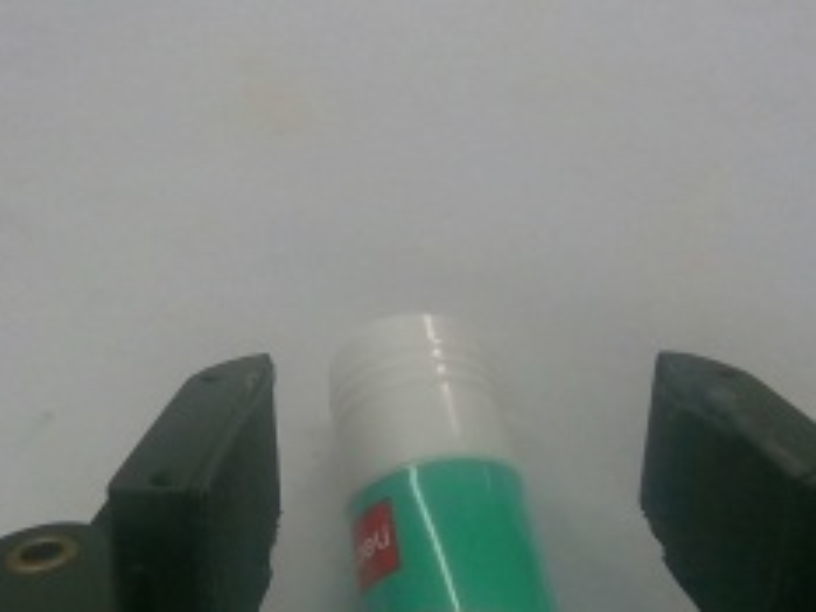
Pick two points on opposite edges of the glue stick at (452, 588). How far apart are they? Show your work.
Actual size ≈ 2.3 cm
Edge pixels: (361, 610), (542, 567)
Apparent size = sqrt((542 - 361)^2 + (610 - 567)^2) = 186 px
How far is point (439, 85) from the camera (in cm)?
18.9
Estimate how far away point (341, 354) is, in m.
0.118
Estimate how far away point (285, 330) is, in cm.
14.7
